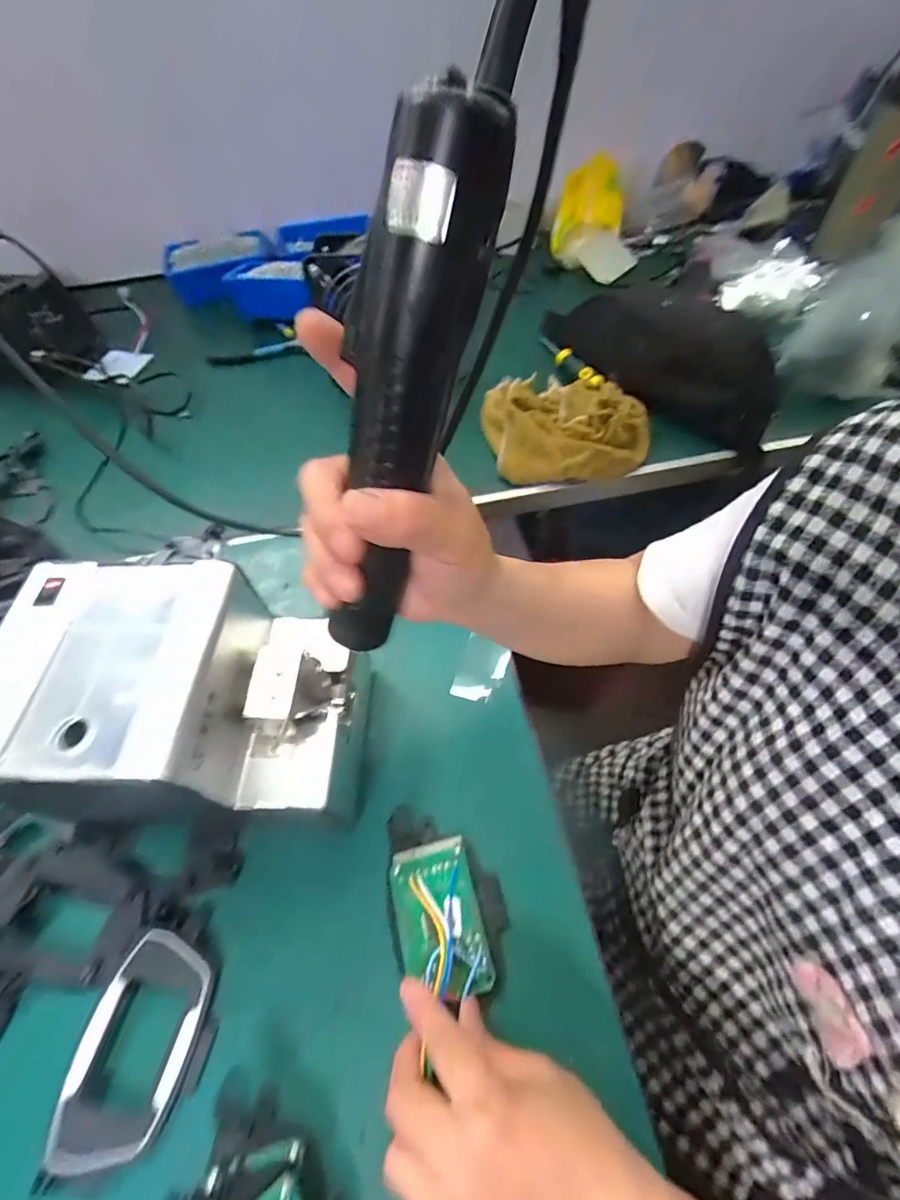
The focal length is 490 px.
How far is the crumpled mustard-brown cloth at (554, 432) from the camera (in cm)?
51.3
